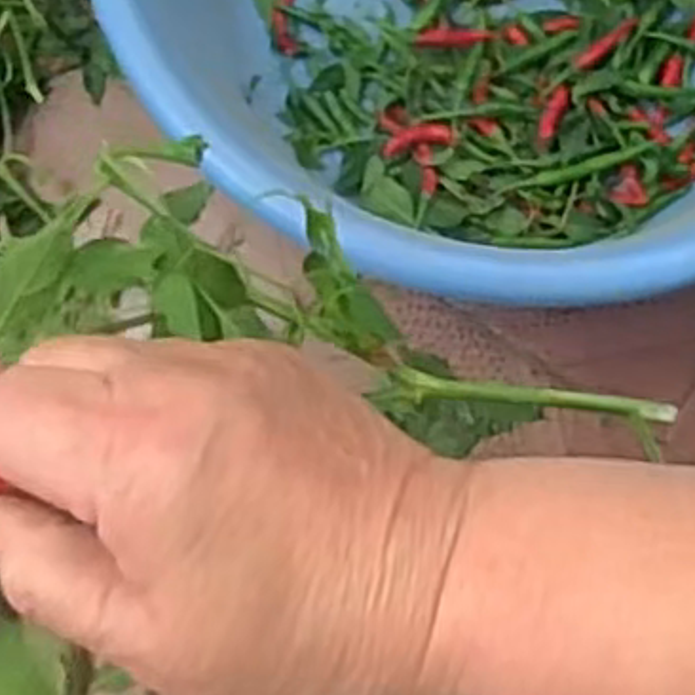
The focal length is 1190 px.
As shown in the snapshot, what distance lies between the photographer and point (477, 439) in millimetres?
745

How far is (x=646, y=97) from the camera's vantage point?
730 millimetres

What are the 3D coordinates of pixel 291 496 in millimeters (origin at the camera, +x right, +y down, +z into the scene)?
(-11, 30, 256)

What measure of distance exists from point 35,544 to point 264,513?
0.057 m

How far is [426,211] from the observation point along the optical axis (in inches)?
28.84

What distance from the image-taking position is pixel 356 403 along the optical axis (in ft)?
0.946

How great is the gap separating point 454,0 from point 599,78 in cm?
11.1

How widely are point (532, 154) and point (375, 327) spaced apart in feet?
1.009

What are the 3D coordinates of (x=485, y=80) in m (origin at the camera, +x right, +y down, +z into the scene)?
(0.088, -0.170, 0.744)

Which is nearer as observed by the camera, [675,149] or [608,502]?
[608,502]

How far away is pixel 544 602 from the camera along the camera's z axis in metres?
0.249

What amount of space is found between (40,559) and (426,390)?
22.4cm

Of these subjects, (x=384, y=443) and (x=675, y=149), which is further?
(x=675, y=149)

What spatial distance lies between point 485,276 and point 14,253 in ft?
0.921

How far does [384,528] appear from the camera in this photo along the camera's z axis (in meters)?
0.259

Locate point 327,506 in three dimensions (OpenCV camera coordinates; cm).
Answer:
(-0.4, 3.3, 25.8)

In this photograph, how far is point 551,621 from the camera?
9.79 inches

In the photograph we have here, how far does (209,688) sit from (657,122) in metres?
0.583

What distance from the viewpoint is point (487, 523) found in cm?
26.2

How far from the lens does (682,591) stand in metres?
0.243
